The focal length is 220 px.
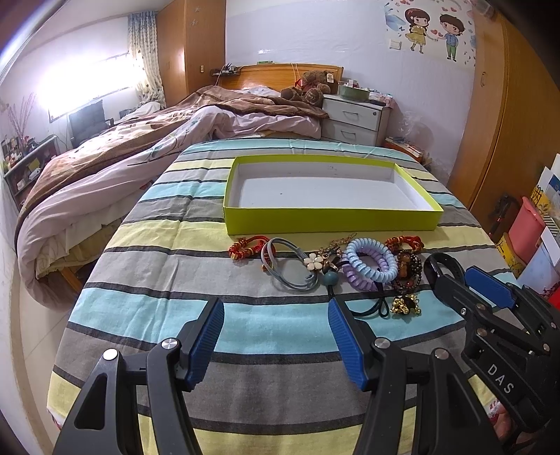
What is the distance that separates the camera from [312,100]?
1161mm

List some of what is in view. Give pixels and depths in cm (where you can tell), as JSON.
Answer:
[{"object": "striped cloth", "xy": [175, 266], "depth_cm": 18.8}, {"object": "yellow-green tray", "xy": [329, 219], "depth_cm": 21.7}, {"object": "wooden wardrobe", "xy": [508, 140]}, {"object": "red bead bracelet", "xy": [245, 247]}, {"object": "white nightstand", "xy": [354, 119], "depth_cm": 111.0}]

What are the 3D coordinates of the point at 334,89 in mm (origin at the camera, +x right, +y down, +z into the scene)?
(421, -1148, 1246)

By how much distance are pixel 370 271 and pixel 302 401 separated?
11.3cm

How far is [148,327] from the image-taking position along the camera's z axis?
0.139m

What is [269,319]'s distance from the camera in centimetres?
15.6

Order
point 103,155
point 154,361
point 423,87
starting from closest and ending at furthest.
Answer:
point 154,361 → point 103,155 → point 423,87

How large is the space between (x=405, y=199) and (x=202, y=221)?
0.988 ft

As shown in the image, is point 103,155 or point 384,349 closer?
point 384,349

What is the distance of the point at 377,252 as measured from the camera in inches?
7.84

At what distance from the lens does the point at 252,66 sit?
63.48 inches

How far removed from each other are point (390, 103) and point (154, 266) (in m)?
1.692

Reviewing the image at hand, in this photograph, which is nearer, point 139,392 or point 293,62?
point 139,392

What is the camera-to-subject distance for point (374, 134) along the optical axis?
110.3cm

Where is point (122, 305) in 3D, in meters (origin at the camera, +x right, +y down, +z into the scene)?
(-0.138, 0.054, 0.149)

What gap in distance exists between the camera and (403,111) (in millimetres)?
1194

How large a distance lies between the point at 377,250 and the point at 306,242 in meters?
0.073

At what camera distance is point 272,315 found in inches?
6.24
